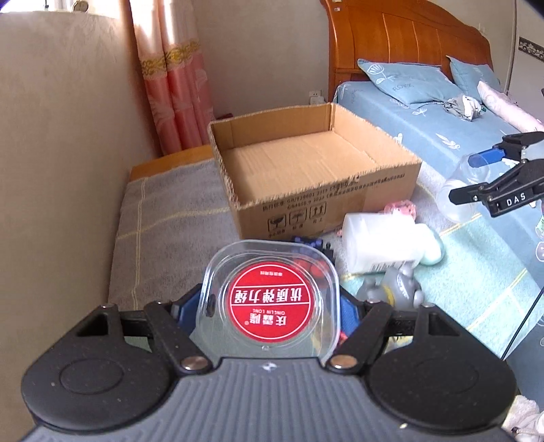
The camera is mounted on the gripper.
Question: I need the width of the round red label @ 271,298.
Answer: Around 44 millimeters.

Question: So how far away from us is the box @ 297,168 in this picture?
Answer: Around 385 millimeters.

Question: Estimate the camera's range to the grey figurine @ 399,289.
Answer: Around 208 millimeters.

